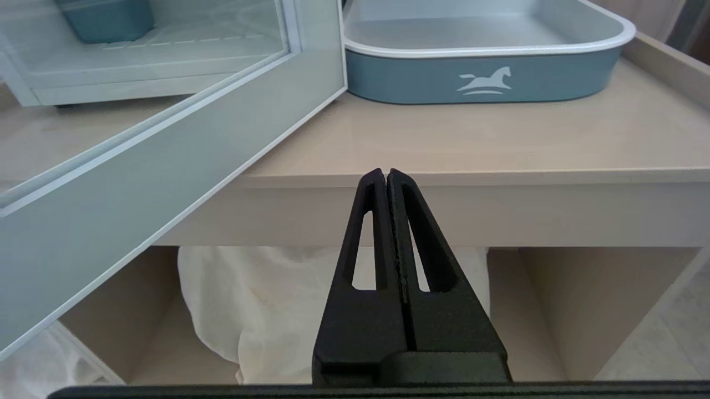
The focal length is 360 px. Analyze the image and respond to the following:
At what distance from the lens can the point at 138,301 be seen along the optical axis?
0.706 meters

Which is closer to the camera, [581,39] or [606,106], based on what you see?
[606,106]

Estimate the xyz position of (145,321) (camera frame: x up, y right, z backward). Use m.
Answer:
(-0.248, -0.427, -0.723)

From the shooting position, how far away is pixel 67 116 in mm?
427

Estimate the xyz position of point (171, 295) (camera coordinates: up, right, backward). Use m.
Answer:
(-0.218, -0.418, -0.809)

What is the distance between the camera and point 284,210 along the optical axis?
0.344 metres

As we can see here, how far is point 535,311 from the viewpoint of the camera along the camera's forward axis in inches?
28.80

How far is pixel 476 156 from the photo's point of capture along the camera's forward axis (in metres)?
0.321

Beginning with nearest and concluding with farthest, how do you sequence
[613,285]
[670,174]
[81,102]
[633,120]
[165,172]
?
[165,172]
[670,174]
[633,120]
[81,102]
[613,285]

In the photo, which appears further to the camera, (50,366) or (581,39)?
(50,366)

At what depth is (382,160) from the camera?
1.066 feet

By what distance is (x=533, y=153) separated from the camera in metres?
0.319

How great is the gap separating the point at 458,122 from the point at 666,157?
0.178 metres

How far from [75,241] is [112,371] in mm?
621

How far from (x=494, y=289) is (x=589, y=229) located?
18.33 inches

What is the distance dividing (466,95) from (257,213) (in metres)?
0.254

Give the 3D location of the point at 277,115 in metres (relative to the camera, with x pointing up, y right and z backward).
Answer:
(0.072, -0.067, -0.306)

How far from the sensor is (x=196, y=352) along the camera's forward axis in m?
0.714

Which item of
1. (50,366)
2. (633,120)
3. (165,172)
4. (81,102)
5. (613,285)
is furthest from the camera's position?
(50,366)

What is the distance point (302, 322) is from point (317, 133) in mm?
378

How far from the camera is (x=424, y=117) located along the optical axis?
0.380 metres

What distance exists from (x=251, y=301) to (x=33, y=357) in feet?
1.531

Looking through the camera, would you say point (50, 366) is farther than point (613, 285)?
Yes
